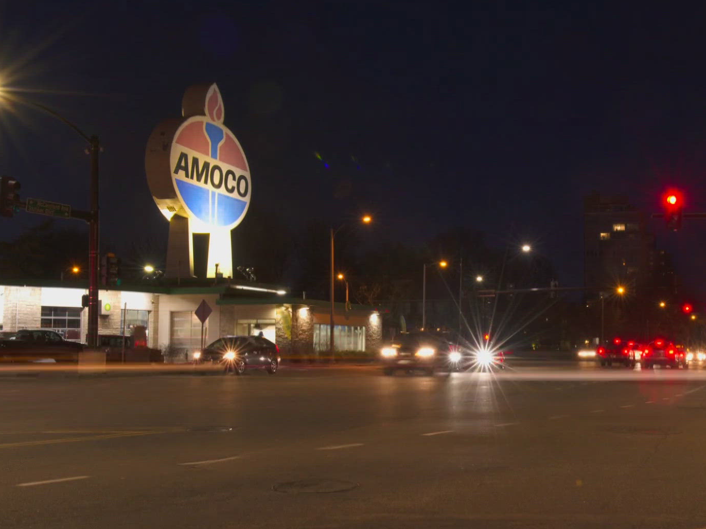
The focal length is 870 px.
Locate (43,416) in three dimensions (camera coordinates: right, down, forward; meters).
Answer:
(-5.56, 2.73, 16.04)

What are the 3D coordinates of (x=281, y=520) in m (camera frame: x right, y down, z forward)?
(-0.61, 2.17, 7.44)

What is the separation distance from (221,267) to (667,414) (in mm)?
43454

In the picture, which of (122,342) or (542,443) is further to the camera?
(122,342)

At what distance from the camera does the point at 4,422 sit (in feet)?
48.9

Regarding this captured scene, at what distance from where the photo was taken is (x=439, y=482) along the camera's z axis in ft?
29.9

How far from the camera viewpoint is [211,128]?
54.9 m

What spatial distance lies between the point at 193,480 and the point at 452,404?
9.79 meters

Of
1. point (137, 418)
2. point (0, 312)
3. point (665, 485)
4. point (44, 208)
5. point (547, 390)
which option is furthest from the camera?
point (0, 312)

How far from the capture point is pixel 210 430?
1373 centimetres

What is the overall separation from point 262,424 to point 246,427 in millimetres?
510

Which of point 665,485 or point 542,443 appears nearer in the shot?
point 665,485

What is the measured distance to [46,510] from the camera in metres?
7.87

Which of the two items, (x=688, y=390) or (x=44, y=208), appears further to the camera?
(x=44, y=208)

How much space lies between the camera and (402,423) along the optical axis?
47.9 feet

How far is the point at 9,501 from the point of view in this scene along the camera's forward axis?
826cm

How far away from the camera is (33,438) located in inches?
502

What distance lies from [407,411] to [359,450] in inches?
214

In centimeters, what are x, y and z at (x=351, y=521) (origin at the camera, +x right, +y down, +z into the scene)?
(-1, 218, 740)

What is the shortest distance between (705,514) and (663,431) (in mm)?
6071

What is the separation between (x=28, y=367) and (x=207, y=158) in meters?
23.6

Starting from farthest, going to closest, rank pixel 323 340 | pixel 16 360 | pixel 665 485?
1. pixel 323 340
2. pixel 16 360
3. pixel 665 485

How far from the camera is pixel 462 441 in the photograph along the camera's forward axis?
40.0 ft
